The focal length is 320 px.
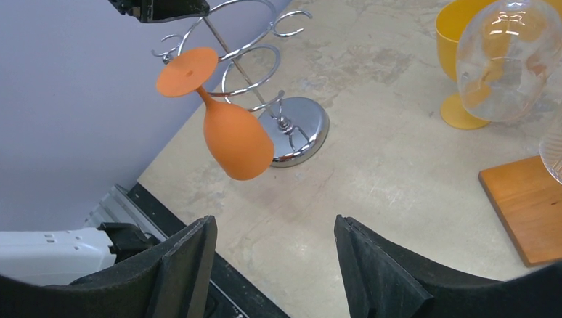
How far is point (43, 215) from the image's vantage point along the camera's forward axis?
0.612m

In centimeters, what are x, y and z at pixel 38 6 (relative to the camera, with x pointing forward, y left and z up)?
(50.2, 39.0, 24.5)

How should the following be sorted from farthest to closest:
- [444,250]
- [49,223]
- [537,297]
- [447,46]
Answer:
1. [49,223]
2. [444,250]
3. [447,46]
4. [537,297]

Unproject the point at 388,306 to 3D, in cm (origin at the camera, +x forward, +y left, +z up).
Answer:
(8.1, -2.8, -3.8)

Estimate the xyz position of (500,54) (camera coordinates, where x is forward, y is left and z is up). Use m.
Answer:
(0.237, -0.166, 0.079)

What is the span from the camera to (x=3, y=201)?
1.832ft

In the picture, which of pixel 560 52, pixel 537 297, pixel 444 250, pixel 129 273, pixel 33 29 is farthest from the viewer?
pixel 33 29

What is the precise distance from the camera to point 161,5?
0.313 m

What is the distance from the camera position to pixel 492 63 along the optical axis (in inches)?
9.59

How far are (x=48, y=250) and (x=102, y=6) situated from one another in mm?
444

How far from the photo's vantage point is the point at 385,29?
2.085 ft

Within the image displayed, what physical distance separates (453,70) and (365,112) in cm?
17.8

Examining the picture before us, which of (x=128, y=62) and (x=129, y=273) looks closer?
(x=129, y=273)

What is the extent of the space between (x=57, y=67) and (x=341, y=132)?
510 millimetres

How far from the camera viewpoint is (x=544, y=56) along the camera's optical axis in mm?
230

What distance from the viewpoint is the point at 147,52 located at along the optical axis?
25.41 inches

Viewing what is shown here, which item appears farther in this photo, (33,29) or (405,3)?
(405,3)

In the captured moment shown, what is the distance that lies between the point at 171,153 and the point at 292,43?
0.371 metres

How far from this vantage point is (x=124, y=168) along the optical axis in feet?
2.277

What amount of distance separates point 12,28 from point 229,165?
16.54 inches

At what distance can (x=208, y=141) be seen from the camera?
406 millimetres

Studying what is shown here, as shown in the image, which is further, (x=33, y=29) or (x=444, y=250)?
(x=33, y=29)

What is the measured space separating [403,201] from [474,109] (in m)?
0.187
